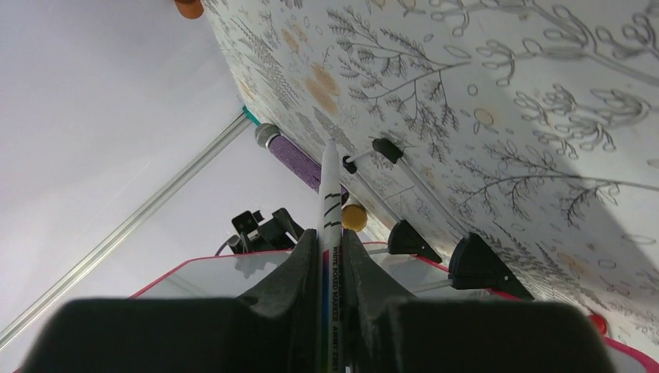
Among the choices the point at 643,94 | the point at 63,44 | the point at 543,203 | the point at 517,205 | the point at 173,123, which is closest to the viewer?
the point at 643,94

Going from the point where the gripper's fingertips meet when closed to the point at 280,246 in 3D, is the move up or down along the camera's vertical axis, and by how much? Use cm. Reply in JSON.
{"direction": "down", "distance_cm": 8.2}

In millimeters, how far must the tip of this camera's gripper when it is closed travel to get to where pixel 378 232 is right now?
549

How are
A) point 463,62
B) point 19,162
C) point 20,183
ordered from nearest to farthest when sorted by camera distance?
1. point 463,62
2. point 19,162
3. point 20,183

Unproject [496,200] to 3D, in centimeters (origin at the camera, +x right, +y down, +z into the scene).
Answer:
(8.9, 0.5, 18.2)

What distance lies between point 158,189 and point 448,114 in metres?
0.900

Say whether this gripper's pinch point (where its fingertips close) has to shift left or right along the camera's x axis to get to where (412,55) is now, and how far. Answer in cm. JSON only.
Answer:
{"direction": "right", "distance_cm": 3.5}

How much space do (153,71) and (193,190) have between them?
52.4 cm

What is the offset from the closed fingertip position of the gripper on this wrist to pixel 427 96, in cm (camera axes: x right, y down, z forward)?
(4.6, -6.2, 0.9)

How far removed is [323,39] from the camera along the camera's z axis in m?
0.199

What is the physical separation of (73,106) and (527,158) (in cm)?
46.5

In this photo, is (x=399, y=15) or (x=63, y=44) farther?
(x=63, y=44)

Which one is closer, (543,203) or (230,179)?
(543,203)

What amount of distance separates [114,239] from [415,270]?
34.56 inches

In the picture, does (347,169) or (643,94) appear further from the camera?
(347,169)

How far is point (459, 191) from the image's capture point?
211 millimetres

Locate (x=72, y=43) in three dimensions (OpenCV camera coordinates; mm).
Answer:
(-251, -142, 321)

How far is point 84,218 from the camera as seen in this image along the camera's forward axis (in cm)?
66.2

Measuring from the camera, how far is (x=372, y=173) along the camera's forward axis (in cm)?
35.3

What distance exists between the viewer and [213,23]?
405mm

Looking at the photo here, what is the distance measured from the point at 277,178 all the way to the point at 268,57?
2.152 feet

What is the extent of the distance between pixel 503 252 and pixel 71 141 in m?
0.515

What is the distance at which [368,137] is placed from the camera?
0.903ft

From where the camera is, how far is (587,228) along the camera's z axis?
138mm

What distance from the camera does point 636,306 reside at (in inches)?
6.03

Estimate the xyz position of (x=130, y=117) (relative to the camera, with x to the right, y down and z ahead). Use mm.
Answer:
(-303, -109, 499)

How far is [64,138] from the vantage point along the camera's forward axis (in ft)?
1.382
